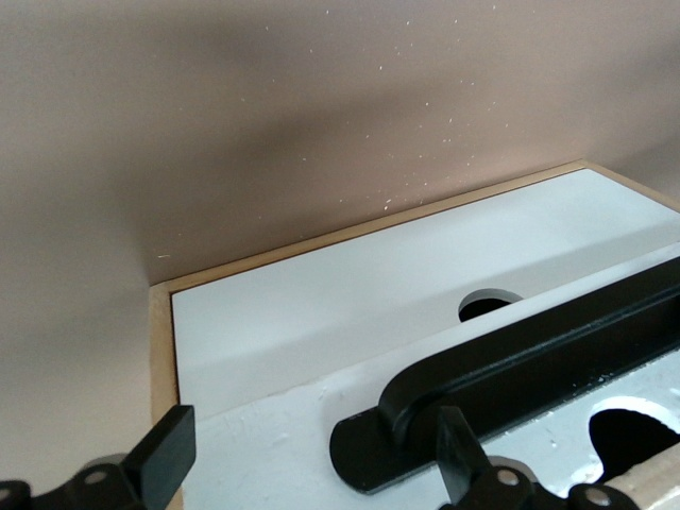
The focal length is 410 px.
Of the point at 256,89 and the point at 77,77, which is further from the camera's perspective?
the point at 256,89

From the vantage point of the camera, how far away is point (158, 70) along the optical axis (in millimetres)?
193

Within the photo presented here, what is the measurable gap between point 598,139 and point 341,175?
22.9 cm

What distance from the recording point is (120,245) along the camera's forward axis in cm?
23.3

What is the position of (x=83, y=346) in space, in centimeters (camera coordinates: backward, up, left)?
(-25.9, -5.5, 16.5)

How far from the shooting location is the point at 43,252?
0.218 metres

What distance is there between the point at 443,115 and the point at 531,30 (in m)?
0.075

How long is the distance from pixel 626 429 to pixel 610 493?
0.091 m

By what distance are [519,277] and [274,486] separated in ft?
0.575

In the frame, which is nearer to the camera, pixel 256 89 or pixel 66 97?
pixel 66 97

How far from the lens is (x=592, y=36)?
278 mm

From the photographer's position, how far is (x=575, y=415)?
0.550 feet

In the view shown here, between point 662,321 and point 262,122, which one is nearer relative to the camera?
point 662,321

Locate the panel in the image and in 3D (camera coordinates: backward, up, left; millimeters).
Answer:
(351, 287), at (-244, -16, -5)

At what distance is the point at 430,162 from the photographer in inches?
11.18

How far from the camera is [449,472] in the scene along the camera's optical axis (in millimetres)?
130

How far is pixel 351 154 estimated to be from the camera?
257 mm

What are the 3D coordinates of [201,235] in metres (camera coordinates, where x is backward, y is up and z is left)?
(-0.249, 0.015, 0.086)
